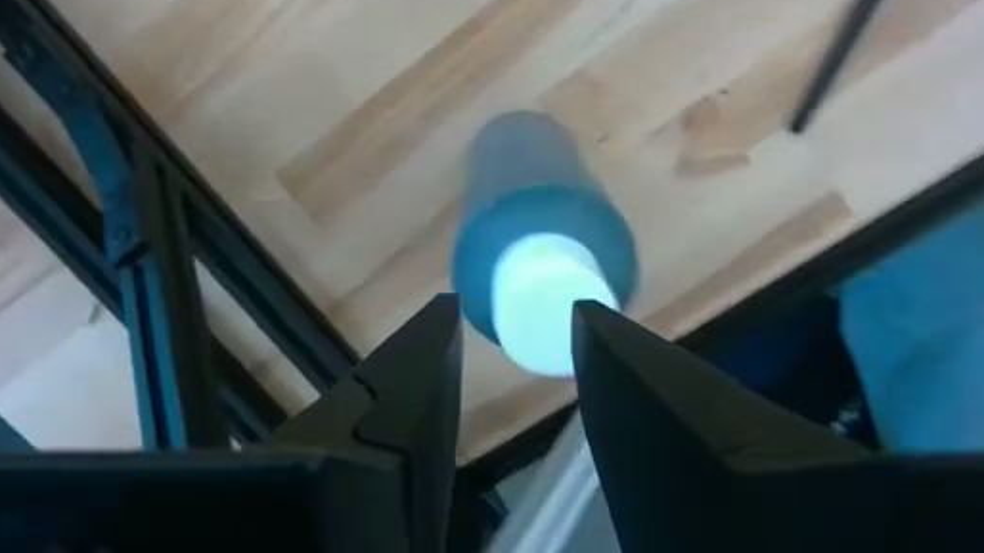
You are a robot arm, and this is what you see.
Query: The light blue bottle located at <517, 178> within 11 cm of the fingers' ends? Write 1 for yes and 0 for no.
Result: 1
